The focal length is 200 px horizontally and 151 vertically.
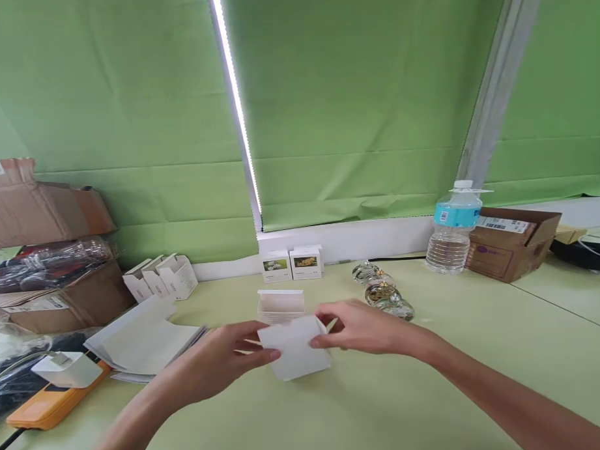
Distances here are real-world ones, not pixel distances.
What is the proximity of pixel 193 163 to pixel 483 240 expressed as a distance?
76.1 centimetres

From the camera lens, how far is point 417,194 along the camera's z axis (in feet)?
2.36

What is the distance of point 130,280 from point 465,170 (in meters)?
1.03

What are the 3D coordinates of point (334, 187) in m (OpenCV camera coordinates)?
(0.112, -0.160, 0.655)

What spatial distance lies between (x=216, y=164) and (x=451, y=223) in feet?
1.94

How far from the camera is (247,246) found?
1.868ft

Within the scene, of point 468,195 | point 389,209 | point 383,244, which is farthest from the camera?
point 389,209

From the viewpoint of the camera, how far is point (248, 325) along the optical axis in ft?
0.86

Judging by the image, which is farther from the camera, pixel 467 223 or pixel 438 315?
pixel 467 223

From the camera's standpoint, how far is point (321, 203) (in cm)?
66.8

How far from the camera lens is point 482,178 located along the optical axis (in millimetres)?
672

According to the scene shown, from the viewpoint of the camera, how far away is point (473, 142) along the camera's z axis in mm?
617

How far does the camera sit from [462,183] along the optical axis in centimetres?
45.9

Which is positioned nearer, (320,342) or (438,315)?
(320,342)

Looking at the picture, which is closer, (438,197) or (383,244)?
(383,244)

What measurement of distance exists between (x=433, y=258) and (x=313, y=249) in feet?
1.09

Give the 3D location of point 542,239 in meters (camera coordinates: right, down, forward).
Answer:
(0.550, 0.043, 0.464)

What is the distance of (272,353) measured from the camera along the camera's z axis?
0.25 meters

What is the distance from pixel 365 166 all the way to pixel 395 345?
59.8 cm

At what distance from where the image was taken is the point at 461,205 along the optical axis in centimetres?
46.6

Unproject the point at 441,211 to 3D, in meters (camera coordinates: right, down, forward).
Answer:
(0.337, -0.042, 0.486)

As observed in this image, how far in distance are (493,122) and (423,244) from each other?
499mm

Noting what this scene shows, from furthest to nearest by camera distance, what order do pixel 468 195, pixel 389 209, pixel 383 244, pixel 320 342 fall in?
1. pixel 389 209
2. pixel 383 244
3. pixel 468 195
4. pixel 320 342
